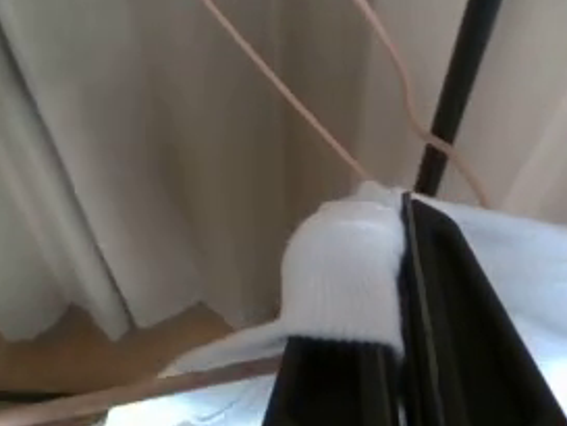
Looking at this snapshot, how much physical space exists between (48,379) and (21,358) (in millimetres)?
76

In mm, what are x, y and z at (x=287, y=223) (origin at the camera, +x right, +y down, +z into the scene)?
(9, 19, 1113)

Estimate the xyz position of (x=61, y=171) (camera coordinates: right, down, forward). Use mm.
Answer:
(-293, -54, 913)

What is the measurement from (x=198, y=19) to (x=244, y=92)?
0.14 metres

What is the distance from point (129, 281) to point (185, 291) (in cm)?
14.1

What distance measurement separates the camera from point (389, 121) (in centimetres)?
81.6

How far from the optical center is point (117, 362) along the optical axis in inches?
54.05

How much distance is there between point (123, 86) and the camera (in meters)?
0.83

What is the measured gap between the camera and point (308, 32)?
0.73 m

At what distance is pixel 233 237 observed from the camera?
1.06m

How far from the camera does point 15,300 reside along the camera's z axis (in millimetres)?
1244

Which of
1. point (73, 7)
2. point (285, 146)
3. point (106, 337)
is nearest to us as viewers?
point (73, 7)

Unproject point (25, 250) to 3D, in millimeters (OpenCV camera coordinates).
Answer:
(-431, 65, 1151)

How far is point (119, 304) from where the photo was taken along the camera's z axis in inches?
48.25

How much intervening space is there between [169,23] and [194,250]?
479 millimetres

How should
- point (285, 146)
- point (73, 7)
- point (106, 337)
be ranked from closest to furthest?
point (73, 7) < point (285, 146) < point (106, 337)

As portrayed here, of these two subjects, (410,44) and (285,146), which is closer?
(410,44)

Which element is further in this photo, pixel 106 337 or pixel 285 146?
pixel 106 337

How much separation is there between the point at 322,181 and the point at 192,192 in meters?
0.19

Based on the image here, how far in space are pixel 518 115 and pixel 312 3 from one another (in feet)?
0.93

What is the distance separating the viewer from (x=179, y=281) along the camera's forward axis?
124.0 centimetres

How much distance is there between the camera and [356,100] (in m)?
0.78
